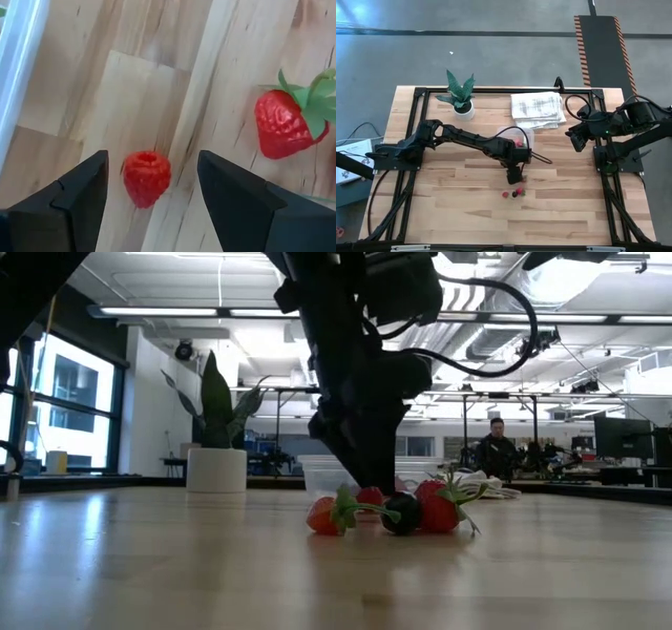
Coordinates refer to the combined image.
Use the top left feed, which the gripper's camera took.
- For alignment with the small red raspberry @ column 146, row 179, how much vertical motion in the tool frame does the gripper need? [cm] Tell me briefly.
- Shift 0.7 cm down to line up.
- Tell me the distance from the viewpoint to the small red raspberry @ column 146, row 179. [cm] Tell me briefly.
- The camera is 11.0 cm from the small red raspberry @ column 146, row 179.
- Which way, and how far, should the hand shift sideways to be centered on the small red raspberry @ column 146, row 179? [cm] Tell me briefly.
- Just about 0.6 cm left.
